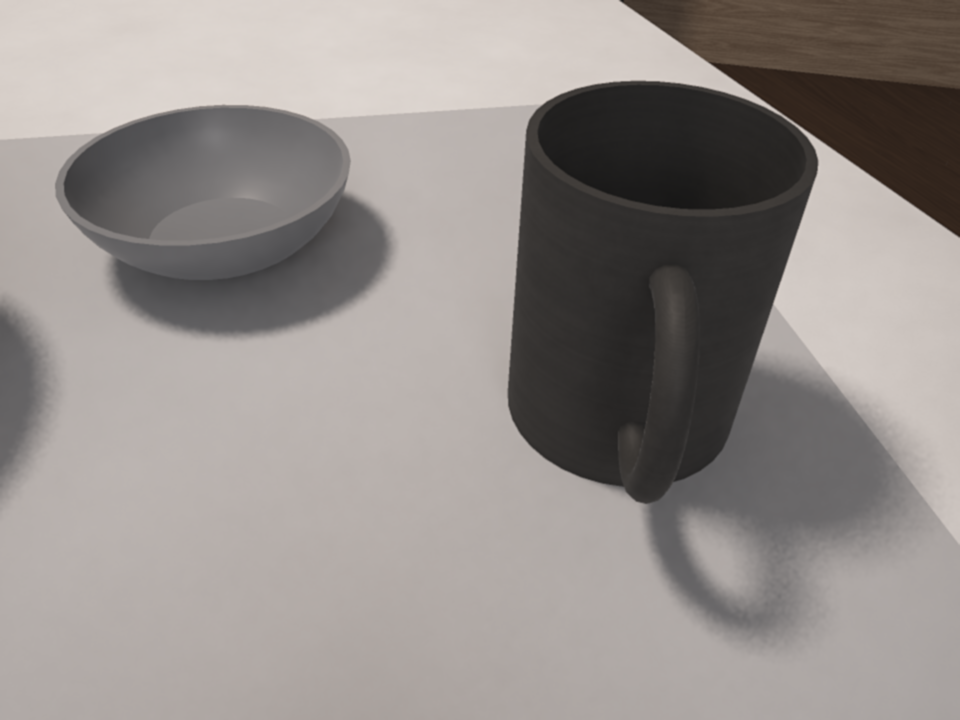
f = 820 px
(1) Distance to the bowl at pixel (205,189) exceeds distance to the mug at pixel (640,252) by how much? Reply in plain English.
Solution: 0.166 m.
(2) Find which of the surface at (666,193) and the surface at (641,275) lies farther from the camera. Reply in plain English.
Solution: The surface at (666,193) lies farther out.
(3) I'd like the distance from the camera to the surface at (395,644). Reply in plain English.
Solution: The surface at (395,644) sits about 0.211 m away.
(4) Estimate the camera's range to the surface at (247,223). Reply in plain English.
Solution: I'd say 0.349 m.
